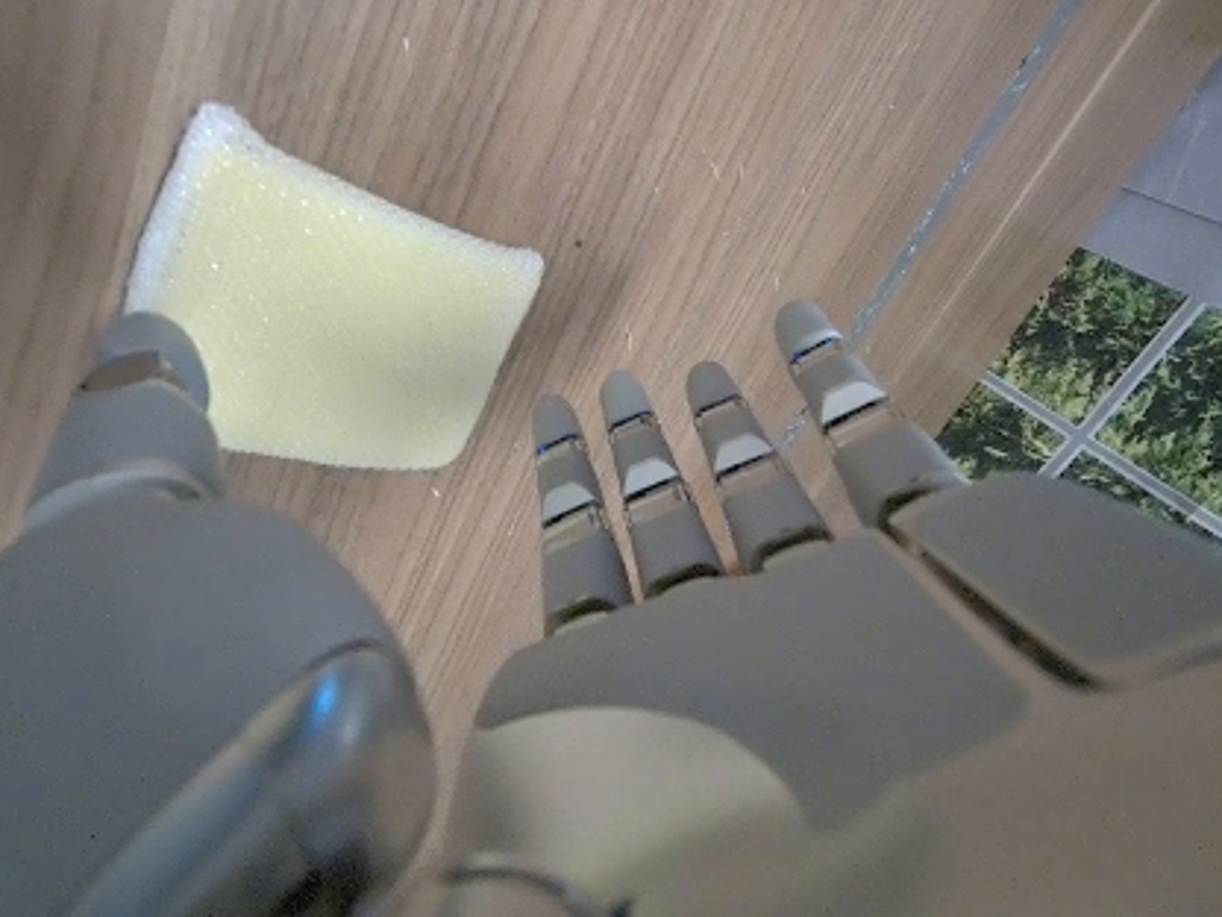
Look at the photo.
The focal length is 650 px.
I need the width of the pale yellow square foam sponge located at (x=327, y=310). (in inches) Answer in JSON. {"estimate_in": 4.2}
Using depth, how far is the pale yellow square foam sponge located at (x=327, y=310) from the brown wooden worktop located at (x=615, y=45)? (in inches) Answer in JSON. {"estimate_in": 4.4}
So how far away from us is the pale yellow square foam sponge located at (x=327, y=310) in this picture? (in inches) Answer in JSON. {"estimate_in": 7.1}
